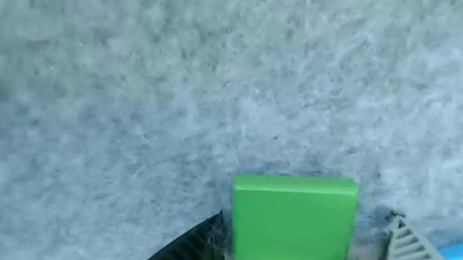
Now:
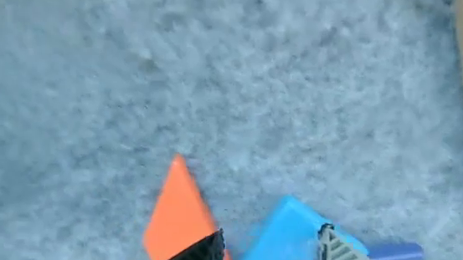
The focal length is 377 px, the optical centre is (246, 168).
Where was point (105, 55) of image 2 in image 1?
[202, 201]
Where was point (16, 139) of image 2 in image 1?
out of view
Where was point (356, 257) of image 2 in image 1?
on the gripper
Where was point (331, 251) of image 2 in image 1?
on the gripper
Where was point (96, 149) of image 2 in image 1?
out of view
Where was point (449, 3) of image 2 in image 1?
out of view
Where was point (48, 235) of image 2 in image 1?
out of view
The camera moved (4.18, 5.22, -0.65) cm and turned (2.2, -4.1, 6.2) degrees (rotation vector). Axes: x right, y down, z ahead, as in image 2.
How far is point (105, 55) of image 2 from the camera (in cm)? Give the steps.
Match in image 1: (202, 201)
Lens distortion: small
Without the rotation = (202, 201) rotated by (-2.2, 4.1, -6.2) degrees = (234, 219)
Disparity in y = 219 - 55 = 164 px
Pixels from centre = 219 - 168 = 51 px
Depth = (focal length * move down - pixels from centre * move ahead) / disparity = (377 * 5.22 - 51 * (-0.65)) / 164 = (1967.94 - (-33.15)) / 164 = 2001.09 / 164 = 12.2 cm
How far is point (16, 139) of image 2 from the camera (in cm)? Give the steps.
Match in image 1: out of view, so can't triangulate
Estimated depth ~ 13.5 cm
